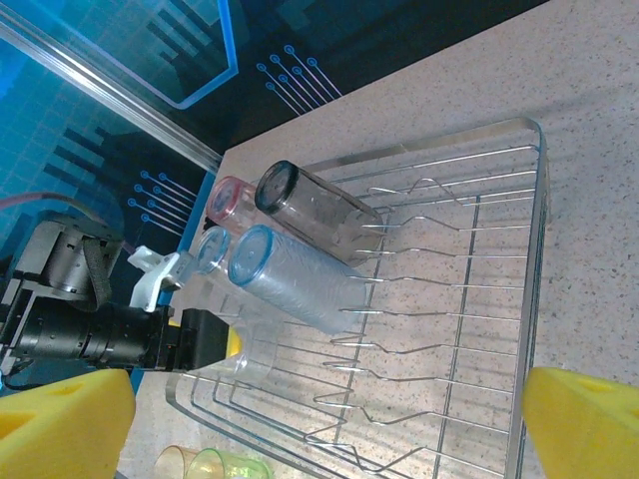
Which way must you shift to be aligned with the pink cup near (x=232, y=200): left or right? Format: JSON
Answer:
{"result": "left"}
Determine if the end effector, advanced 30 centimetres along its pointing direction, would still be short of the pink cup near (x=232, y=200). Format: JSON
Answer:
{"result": true}
